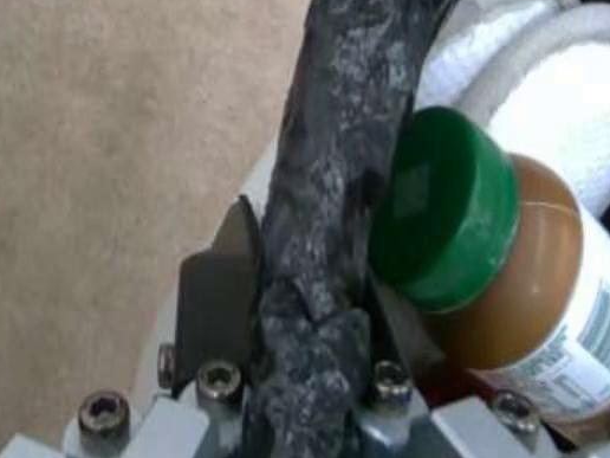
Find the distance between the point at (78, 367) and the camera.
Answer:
It's 451 millimetres away.
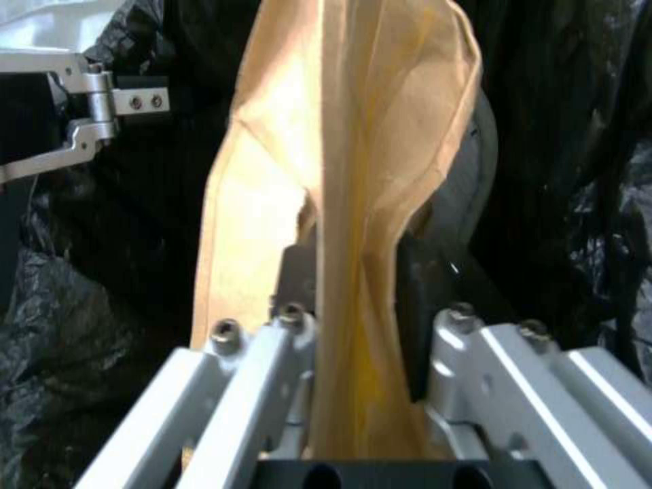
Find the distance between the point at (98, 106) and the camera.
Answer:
It's 197 millimetres away.
